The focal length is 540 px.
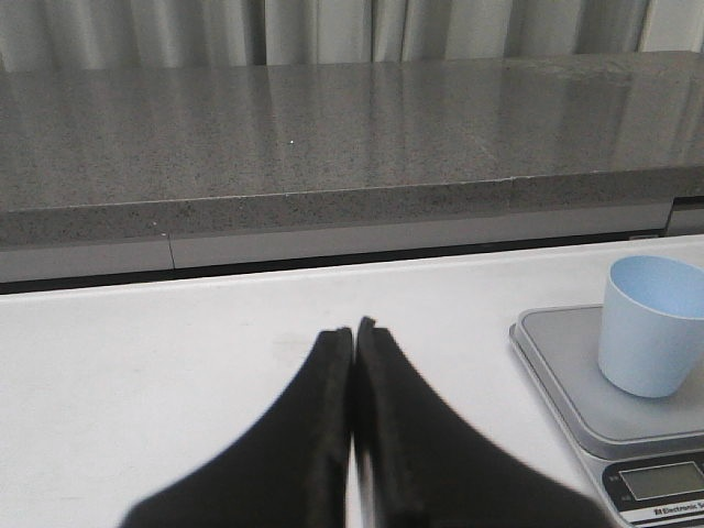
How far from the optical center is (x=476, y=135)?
27.74 inches

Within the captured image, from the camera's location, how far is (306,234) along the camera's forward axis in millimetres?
589

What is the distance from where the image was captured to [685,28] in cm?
118.1

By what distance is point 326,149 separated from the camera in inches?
26.31

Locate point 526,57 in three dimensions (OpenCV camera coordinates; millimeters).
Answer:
(366, -384, 1146)

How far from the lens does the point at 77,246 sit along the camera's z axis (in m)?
0.559

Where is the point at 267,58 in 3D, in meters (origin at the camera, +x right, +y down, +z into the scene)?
(-0.171, -0.363, 1.086)

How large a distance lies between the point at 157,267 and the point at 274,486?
0.559m

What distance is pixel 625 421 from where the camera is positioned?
1.223 feet

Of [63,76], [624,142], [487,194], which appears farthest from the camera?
[63,76]

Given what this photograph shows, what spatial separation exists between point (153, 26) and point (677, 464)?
1068 millimetres

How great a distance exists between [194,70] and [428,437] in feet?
3.534

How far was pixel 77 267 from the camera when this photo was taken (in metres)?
0.572

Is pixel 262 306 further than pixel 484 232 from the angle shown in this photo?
No

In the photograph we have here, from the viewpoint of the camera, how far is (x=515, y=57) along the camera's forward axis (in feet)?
3.759

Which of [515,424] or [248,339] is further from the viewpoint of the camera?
[248,339]

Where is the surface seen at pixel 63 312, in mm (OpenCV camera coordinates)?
(-286, 73, 538)

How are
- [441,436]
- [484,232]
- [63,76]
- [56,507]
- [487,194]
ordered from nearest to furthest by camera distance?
1. [441,436]
2. [56,507]
3. [487,194]
4. [484,232]
5. [63,76]

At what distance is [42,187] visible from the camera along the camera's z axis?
1.881ft

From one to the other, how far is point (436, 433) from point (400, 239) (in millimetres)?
539

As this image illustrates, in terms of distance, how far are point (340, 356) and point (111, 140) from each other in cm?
68.8

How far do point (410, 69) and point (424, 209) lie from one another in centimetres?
54.9

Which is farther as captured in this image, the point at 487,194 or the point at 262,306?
the point at 487,194
